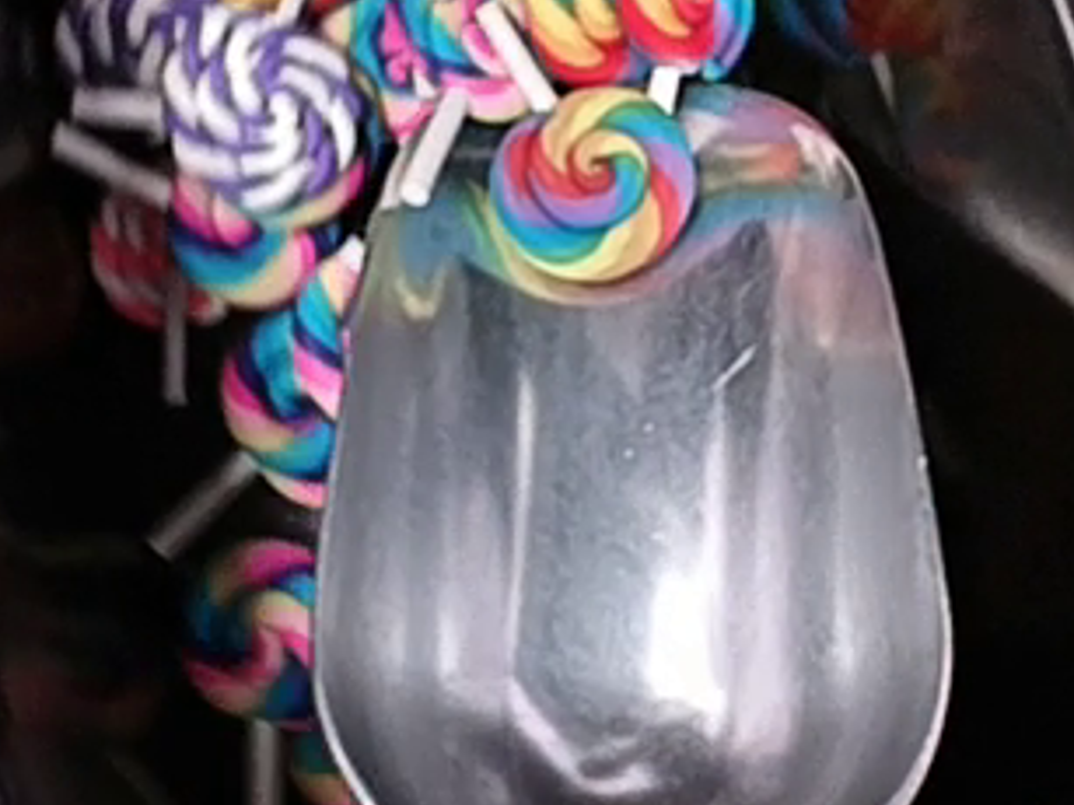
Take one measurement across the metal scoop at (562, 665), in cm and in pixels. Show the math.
True size ~ 6.1 cm
Edge pixels: (322, 710), (945, 595)
Size in pixels = sqrt((945 - 322)**2 + (710 - 595)**2) = 634 px
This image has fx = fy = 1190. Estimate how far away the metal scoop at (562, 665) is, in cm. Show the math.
Depth = focal length * true size / size in pixels = 1190 * 6.1 / 634 = 11.4 cm
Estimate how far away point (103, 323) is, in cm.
14.2
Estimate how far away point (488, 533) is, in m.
0.118
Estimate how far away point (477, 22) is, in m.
0.144
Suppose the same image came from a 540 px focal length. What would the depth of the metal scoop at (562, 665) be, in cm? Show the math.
Depth = focal length * true size / size in pixels = 540 * 6.1 / 634 = 5.2 cm
